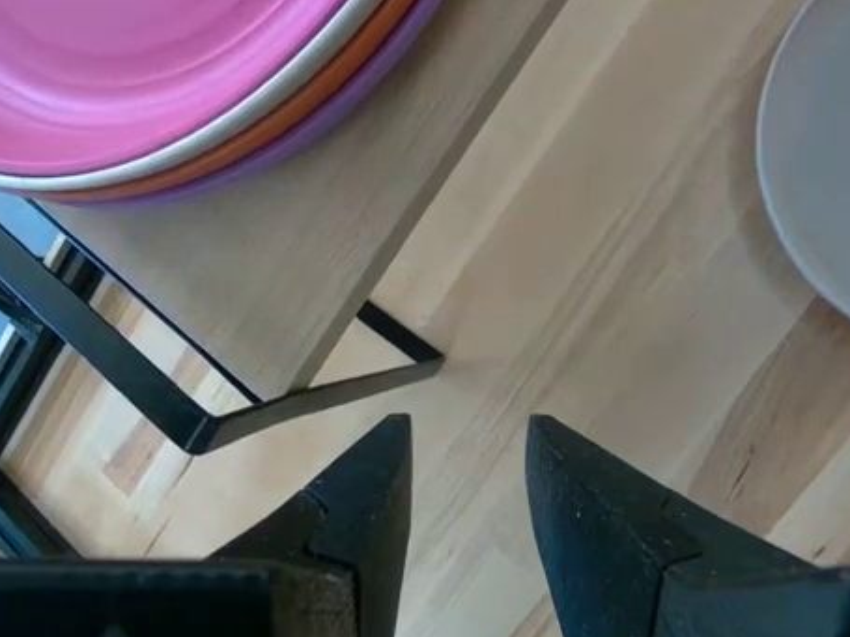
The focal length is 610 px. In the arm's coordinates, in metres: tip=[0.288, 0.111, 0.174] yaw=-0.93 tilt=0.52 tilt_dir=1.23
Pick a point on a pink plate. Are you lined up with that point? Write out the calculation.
Pink plate: at (103, 81)
Going straight down, the gripper lands at: (565, 410)
Offset right in the picture ≈ -0.088 m
Offset up in the picture ≈ 0.082 m
Picture right, in the arm's axes = (cos(yaw), sin(yaw)) = (cos(-0.93), sin(-0.93)) = (0.598, -0.802)
Picture up, in the arm's axes = (-sin(yaw), cos(yaw)) = (0.802, 0.598)
Move = offset right * picture right + offset up * picture up = -0.088 * (0.598, -0.802) + 0.082 * (0.802, 0.598) = (0.013, 0.120) m
New position = tip + move = (0.288, 0.111) + (0.013, 0.120) = (0.301, 0.231) m
Length of the move = sqrt(0.013^2 + 0.120^2) = 0.121 m
Lined up (within 0.02 m)? 0.121 >= 0.02, so no
